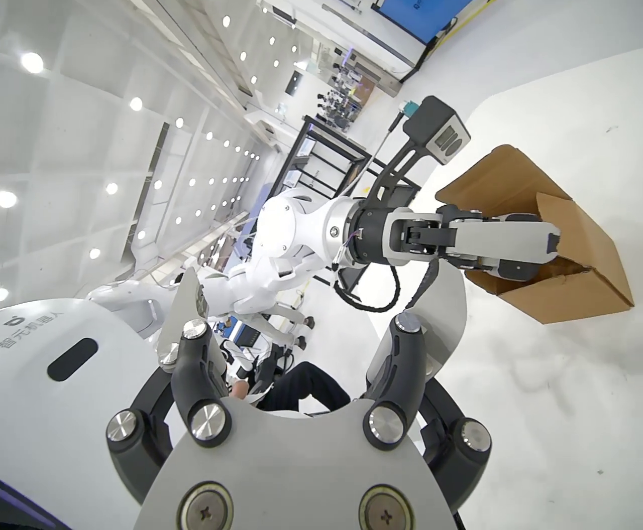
- The spot at (150, 114) is how far from the camera, in inches? Digits only.
= 139.6
- The spot at (410, 52) is how far from the camera, in inches? Digits only.
= 134.9
- distance from camera to the spot at (391, 346), in inches? Digits only.
= 3.2
- How far away from the viewer does the spot at (149, 67) sit, in inches? Digits only.
= 124.2
- How much deeper does the spot at (333, 250) sit in the image than the spot at (453, 416), in inches? Digits only.
= 6.8
